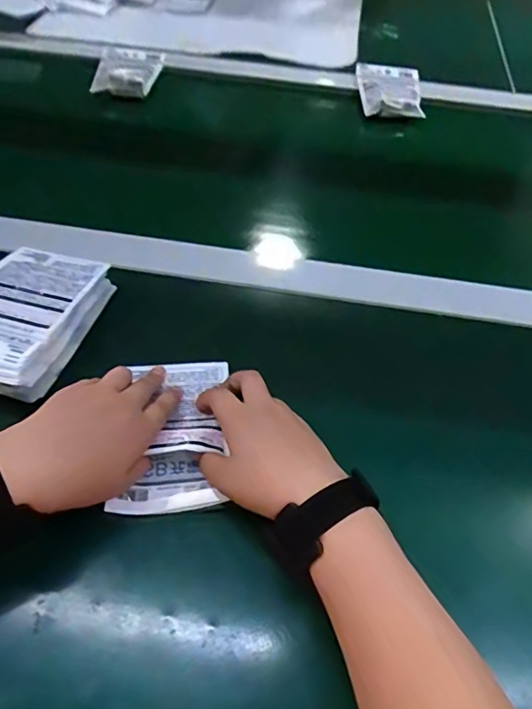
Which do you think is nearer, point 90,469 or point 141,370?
point 90,469

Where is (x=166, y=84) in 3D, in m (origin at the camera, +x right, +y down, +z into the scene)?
(-0.153, -0.416, 0.806)

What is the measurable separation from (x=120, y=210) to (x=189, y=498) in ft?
2.452

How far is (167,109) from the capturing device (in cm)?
84.9

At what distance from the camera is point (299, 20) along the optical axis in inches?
39.18

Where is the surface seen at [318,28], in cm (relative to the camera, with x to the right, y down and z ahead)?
(9.9, -62.0, 99.6)

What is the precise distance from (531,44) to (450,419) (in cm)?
134.5

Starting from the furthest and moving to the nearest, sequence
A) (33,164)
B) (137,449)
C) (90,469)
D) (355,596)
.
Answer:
(33,164), (137,449), (90,469), (355,596)

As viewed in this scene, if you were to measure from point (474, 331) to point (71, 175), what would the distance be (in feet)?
2.164

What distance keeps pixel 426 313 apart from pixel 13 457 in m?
0.416

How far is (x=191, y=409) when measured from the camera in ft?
1.462

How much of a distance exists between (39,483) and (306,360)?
327 mm

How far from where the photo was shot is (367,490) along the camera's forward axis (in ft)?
1.106

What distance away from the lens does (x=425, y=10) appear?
4.172 ft

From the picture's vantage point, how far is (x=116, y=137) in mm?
821

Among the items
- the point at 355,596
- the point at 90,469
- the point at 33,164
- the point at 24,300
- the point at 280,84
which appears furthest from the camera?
the point at 280,84

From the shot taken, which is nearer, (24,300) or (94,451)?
(94,451)

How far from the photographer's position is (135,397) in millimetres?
409

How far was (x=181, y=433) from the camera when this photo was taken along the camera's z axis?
41.7 centimetres

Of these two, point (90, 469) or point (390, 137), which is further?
point (390, 137)

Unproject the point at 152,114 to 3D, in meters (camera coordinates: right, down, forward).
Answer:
(-0.180, -0.382, 0.834)

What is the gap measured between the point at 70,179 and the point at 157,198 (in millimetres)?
202

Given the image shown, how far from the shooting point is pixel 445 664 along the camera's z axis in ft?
0.980
